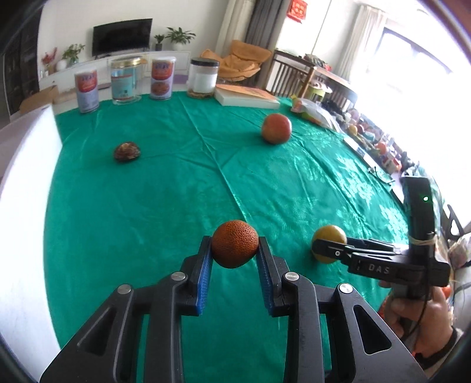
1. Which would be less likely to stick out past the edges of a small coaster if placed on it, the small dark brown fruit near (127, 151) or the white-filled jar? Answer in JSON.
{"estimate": "the small dark brown fruit"}
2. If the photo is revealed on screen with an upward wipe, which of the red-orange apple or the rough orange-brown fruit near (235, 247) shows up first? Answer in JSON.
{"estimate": "the rough orange-brown fruit"}
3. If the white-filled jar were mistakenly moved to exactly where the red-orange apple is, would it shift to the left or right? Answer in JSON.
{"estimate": "right"}
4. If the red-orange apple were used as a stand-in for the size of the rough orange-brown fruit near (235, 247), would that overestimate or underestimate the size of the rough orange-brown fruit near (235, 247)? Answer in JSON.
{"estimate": "overestimate"}
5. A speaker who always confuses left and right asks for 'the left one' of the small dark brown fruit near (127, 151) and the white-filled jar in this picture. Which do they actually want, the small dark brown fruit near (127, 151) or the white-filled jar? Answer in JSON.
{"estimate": "the white-filled jar"}
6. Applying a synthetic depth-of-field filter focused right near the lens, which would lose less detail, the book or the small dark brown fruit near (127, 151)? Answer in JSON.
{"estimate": "the small dark brown fruit"}
